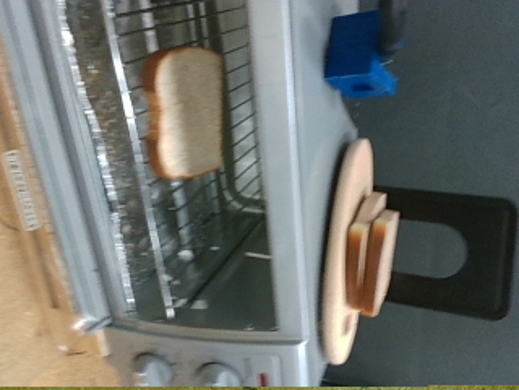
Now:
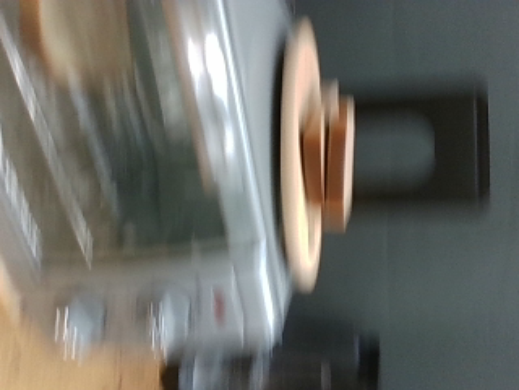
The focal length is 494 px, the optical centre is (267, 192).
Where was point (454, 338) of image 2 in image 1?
out of view
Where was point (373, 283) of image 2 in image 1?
[403, 354]
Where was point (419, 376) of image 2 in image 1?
out of view
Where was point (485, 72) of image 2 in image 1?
out of view
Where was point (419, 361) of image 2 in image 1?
out of view
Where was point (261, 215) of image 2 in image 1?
[304, 313]
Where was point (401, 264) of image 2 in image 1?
[431, 342]
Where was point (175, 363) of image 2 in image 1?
out of view
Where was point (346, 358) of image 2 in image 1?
out of view
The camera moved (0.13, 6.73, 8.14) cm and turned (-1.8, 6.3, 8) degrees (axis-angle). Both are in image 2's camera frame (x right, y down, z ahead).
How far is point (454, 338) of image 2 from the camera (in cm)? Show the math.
Same point in image 1: out of view, so can't triangulate
Depth by eye ≈ 72.3 cm
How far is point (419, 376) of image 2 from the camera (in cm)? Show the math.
Same point in image 1: out of view, so can't triangulate
Depth by eye ≈ 77.9 cm
